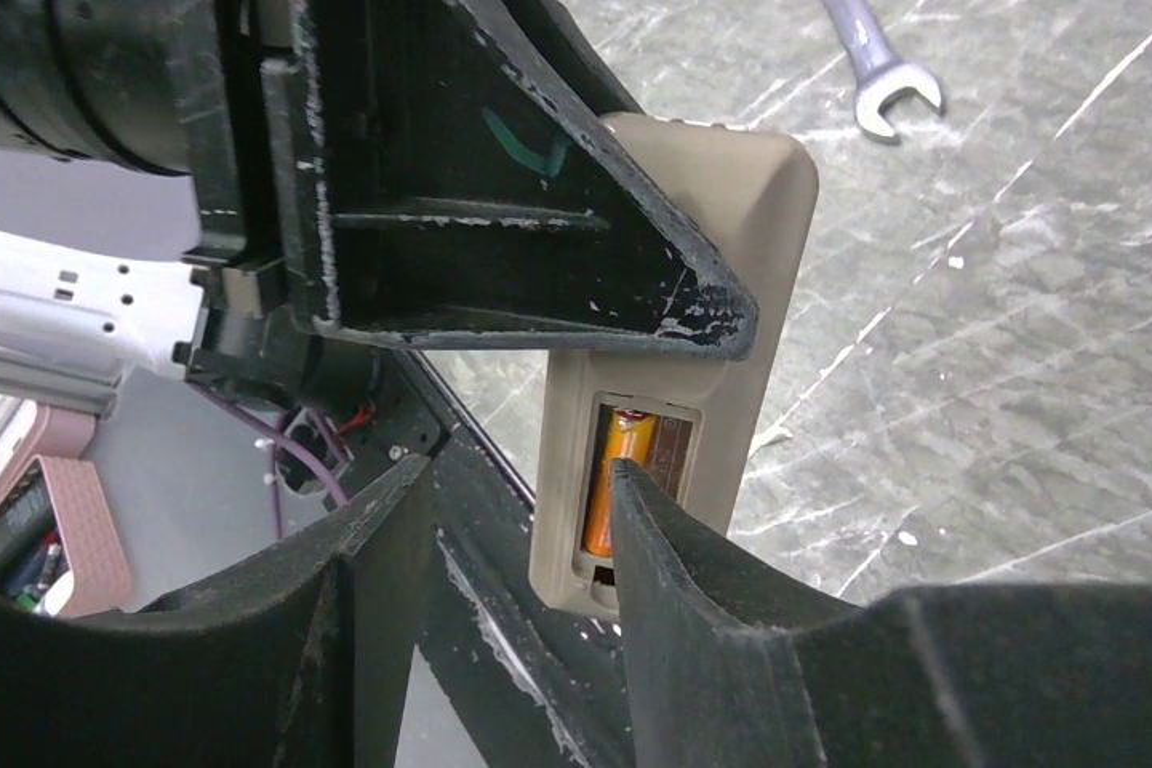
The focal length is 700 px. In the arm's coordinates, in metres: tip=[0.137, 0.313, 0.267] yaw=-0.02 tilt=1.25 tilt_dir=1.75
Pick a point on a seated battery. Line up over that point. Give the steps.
Seated battery: at (652, 408)
Going straight down, the gripper lands at: (562, 482)
Error right in the picture ≈ 0.026 m
Error up in the picture ≈ 0.014 m
Picture right, in the arm's axes = (cos(yaw), sin(yaw)) = (cos(-0.02), sin(-0.02)) = (1.000, -0.020)
Picture up, in the arm's axes = (-sin(yaw), cos(yaw)) = (0.020, 1.000)
Move = error right × picture right + error up × picture up = 0.026 × (1.000, -0.020) + 0.014 × (0.020, 1.000) = (0.026, 0.013) m
New position = tip + move = (0.137, 0.313) + (0.026, 0.013) = (0.163, 0.326) m
Distance to move = √(0.026² + 0.013²) = 0.029 m
Already lined up (within 0.02 m)? 0.029 ≥ 0.02, so no
